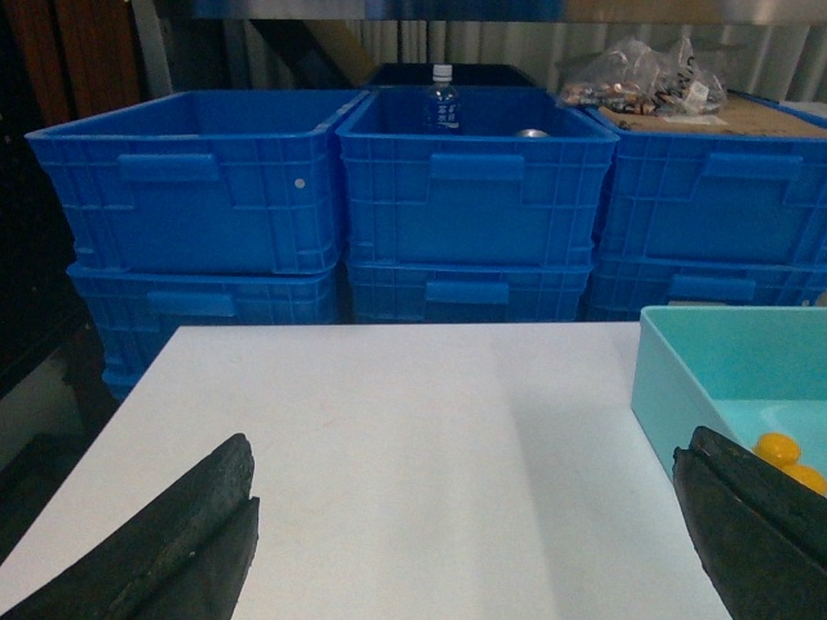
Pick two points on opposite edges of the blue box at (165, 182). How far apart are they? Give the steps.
Real size ≈ 31.5 cm
Edge pixels: (52, 182), (343, 182)
Size in the image = 343 - 52 = 291 px
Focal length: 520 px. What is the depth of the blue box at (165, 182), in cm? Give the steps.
Distance from the camera = focal length × real size / size in the image = 520 × 31.5 / 291 = 56.3 cm
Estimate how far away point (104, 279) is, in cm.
61.9
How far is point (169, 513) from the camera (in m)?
0.076
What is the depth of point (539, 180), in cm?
59.4
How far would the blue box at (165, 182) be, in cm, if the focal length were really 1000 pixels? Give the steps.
Distance from the camera = focal length × real size / size in the image = 1000 × 31.5 / 291 = 108.2 cm
